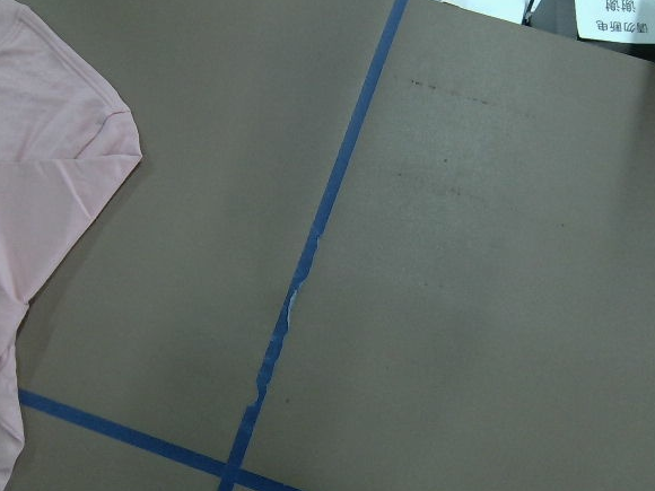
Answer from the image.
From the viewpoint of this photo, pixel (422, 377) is 371 mm away.
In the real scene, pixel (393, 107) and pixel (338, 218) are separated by 102 mm, point to point.
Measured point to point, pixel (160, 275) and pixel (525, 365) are 273 mm apart.
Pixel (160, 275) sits 386 mm from the camera.
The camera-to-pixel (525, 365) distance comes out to 374 mm.
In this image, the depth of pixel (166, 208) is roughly 398 mm.
